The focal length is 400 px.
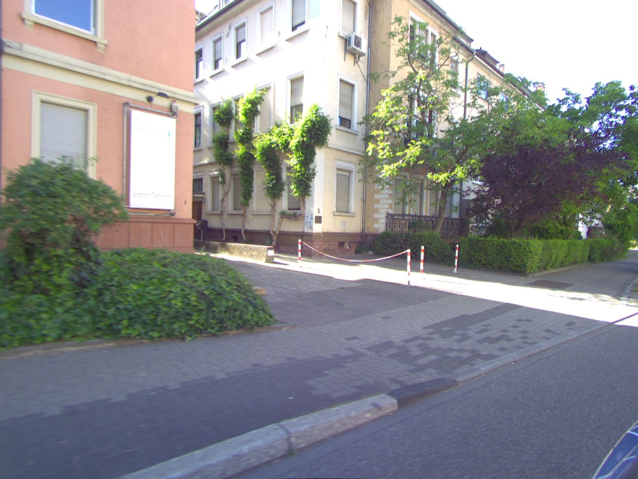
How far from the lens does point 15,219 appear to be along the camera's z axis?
14.9 feet

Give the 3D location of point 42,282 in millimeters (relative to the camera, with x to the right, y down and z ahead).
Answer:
(-3473, 520, 5015)

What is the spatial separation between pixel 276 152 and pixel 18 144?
33.4 feet

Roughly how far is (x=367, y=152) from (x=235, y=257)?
6310mm

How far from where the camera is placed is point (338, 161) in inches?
676

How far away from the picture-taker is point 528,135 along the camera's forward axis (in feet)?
44.6

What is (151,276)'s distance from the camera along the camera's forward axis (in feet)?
17.4

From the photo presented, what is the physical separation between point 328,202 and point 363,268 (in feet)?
14.7

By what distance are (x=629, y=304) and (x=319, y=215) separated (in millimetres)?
10444

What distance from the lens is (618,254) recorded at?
24.0 metres

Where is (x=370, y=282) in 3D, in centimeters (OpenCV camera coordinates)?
(137, 108, 1046)

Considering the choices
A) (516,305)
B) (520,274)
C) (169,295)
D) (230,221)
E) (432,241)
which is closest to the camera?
(169,295)

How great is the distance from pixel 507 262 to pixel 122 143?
12593 mm

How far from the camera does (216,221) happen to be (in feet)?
71.4

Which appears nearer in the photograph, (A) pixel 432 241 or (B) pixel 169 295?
(B) pixel 169 295

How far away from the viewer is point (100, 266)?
6279mm

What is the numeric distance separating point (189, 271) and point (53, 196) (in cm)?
187

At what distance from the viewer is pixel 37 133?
9522 mm

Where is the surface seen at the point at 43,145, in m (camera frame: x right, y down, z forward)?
(-6.76, -2.24, 9.76)

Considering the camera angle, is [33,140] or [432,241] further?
[432,241]

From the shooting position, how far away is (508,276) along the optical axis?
12.6 m

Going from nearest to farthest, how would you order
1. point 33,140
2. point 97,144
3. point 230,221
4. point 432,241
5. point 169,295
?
point 169,295
point 33,140
point 97,144
point 432,241
point 230,221

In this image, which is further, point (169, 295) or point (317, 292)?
point (317, 292)
